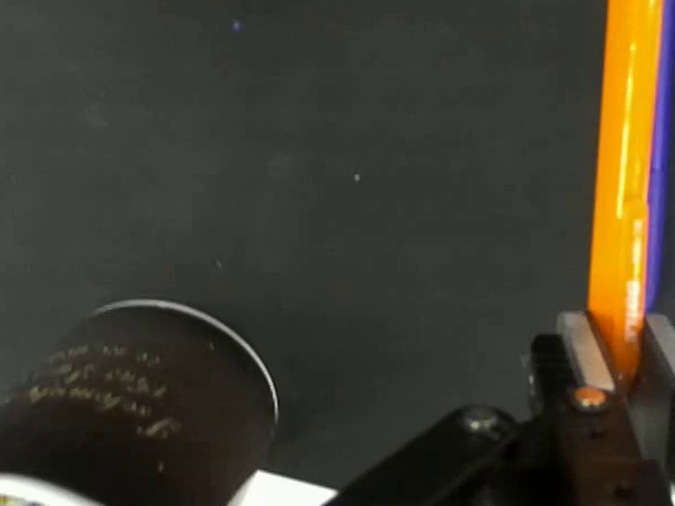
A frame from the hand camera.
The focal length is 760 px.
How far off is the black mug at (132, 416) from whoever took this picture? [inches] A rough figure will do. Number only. 9
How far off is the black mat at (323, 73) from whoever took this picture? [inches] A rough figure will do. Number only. 10
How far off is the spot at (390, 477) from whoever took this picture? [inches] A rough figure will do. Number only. 4
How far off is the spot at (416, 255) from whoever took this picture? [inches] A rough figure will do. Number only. 10
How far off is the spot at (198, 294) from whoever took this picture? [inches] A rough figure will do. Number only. 11
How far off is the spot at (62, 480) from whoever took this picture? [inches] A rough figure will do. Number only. 8
